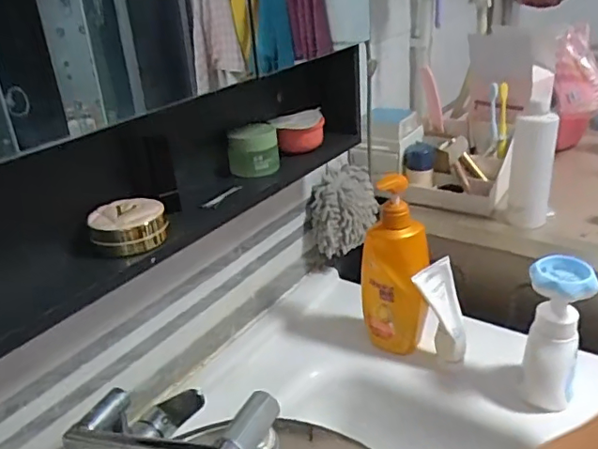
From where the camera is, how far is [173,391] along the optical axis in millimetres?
712

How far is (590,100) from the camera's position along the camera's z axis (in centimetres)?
102.5

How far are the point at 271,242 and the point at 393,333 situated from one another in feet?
0.736

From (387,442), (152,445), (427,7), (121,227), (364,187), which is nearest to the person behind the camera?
(152,445)

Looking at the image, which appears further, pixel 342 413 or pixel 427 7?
pixel 427 7

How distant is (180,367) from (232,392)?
76 mm

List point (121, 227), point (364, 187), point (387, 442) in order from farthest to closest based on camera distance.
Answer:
point (364, 187), point (387, 442), point (121, 227)

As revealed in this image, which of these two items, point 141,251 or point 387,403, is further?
point 387,403

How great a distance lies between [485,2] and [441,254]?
47.2cm

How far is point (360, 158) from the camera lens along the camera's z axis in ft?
3.097

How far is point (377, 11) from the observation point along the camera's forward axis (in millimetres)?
911

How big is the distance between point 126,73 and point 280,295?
2223mm

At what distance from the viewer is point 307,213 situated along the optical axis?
2.949ft

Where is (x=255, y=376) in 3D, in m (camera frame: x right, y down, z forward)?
(-0.060, 0.211, 0.762)

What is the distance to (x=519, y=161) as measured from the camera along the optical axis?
0.837 metres

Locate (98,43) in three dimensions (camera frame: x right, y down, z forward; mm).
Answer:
(-899, -808, 2448)

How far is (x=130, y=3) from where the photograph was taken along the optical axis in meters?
2.186

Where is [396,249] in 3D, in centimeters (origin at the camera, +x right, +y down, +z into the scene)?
(13.0, 3.3, 72.7)

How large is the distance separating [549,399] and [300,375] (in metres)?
0.323

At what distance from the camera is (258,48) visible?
6.936 feet

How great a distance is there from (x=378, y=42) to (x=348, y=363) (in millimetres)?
568

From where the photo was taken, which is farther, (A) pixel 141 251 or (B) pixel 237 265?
(B) pixel 237 265

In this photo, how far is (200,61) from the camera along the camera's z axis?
214.6 cm
